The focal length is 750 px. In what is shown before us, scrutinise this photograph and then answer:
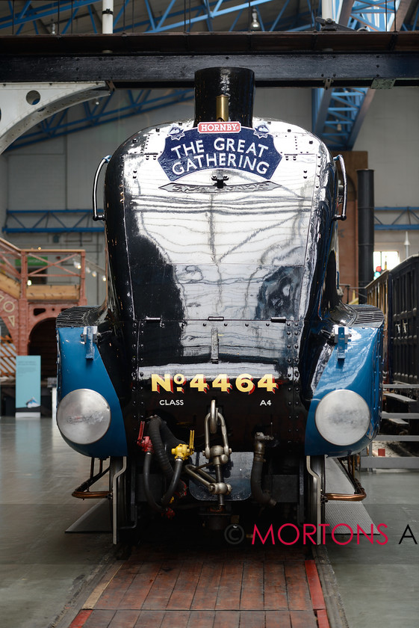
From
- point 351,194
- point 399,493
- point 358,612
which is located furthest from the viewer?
point 351,194

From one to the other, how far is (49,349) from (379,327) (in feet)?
65.6

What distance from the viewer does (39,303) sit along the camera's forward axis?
20938 millimetres

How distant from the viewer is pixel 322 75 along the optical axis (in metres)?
10.0

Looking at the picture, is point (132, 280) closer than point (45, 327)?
Yes

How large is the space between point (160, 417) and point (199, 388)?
0.38 metres

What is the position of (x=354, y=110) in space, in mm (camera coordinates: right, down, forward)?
(5230, -7347, 26938)

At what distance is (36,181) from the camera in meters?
36.4

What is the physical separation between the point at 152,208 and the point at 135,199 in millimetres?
154

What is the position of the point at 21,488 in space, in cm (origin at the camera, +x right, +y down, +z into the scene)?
(-232, 215, 919)

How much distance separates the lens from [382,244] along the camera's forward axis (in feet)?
111

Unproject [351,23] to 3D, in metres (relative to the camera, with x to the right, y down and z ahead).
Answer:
(4.07, -8.32, 21.41)

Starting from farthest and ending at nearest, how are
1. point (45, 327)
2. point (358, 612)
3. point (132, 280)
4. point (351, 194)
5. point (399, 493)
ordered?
1. point (351, 194)
2. point (45, 327)
3. point (399, 493)
4. point (132, 280)
5. point (358, 612)

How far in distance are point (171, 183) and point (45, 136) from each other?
3176cm

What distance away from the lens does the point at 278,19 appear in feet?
92.6

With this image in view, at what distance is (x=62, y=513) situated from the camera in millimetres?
7676

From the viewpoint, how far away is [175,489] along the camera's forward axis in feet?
16.6

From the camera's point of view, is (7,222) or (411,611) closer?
(411,611)

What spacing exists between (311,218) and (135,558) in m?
2.95

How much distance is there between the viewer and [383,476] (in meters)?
9.86

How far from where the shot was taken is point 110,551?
19.7ft

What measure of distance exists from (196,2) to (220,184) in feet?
74.3

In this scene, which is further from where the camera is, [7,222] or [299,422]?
[7,222]
